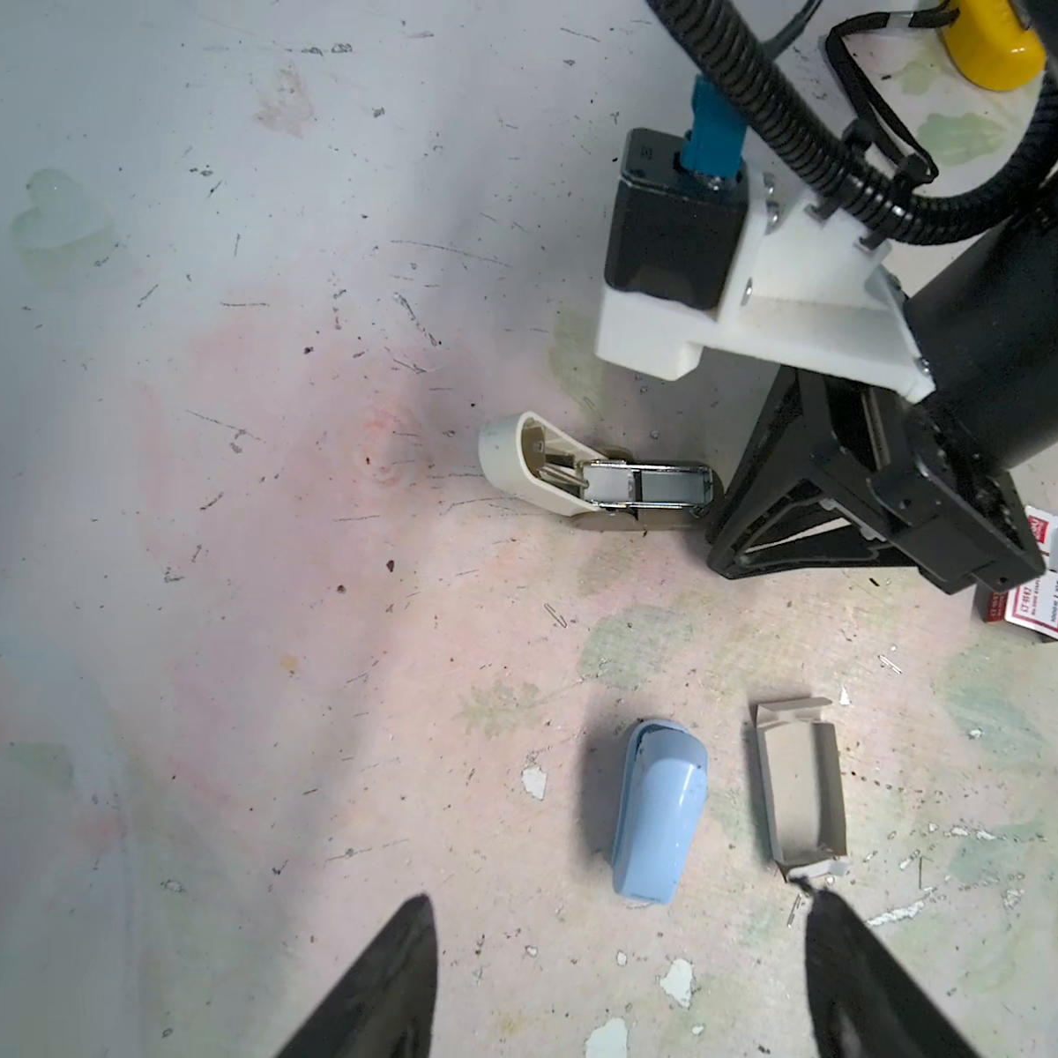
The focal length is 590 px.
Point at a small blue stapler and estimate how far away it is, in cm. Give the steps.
Position in the image: (659, 812)
Edges: (619, 806), (700, 816)
Size in the image = √((700 − 619)² + (816 − 806)²) = 82 px
True size ≈ 3.0 cm
Depth = focal length × true size / size in the image = 590 × 3.0 / 82 = 21.6 cm
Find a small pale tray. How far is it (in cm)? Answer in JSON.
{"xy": [797, 792], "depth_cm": 25.3}
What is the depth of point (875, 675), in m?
0.264
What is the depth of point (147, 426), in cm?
23.8
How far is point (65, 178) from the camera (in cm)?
24.5
